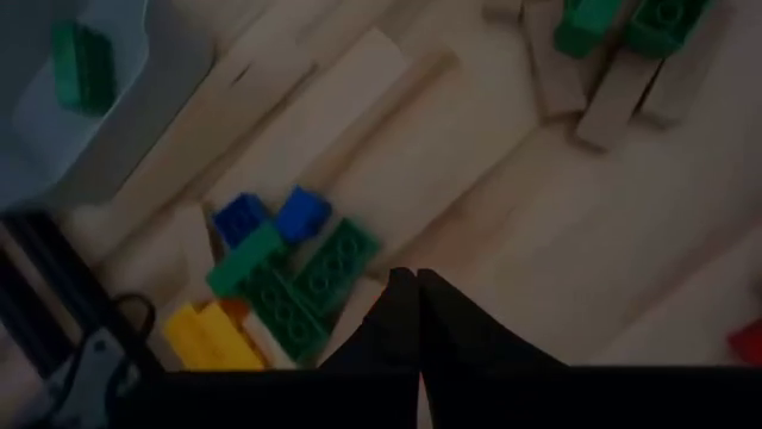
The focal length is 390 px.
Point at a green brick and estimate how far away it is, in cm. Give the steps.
Location: (324, 281)
Endpoints: (308, 307), (364, 232)
Size in pixels = √((364 − 308)² + (307 − 232)²) = 94 px
True size ≈ 6.5 cm
Distance = focal length × true size / size in pixels = 390 × 6.5 / 94 = 27.0 cm
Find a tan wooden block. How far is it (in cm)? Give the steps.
Location: (601, 129)
Endpoints: (593, 145), (639, 55)
Size in pixels = √((639 − 593)² + (145 − 55)²) = 101 px
True size ≈ 6.1 cm
Distance = focal length × true size / size in pixels = 390 × 6.1 / 101 = 23.6 cm
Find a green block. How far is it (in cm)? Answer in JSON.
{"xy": [263, 249], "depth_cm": 26.6}
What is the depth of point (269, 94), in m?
0.298
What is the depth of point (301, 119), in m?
0.294
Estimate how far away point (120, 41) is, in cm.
31.6
